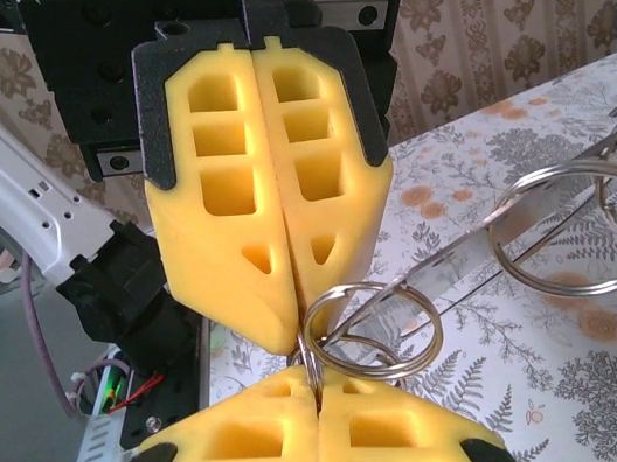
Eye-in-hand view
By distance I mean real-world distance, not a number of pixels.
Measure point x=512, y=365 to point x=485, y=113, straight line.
425 millimeters
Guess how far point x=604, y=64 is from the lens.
635 millimeters
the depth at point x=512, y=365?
337 millimeters
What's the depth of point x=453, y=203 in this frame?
512 millimeters
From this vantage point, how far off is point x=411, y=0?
638 millimeters
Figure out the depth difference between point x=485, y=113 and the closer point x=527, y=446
357 millimeters
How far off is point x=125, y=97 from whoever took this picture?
128 millimeters
